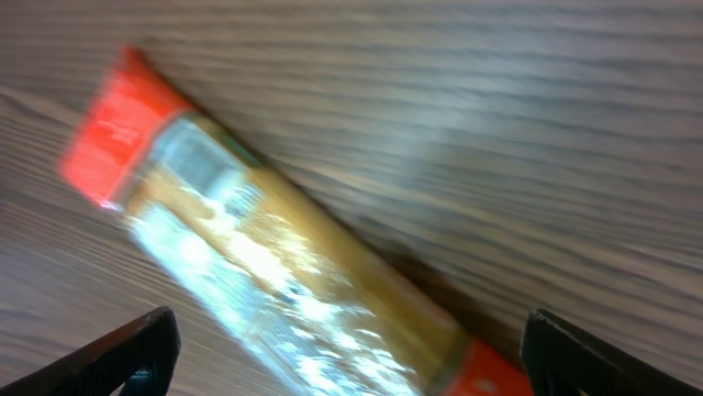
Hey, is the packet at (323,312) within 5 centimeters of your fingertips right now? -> No.
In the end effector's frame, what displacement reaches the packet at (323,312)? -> Left by 1.2 centimeters, down by 4.6 centimeters and forward by 5.5 centimeters.
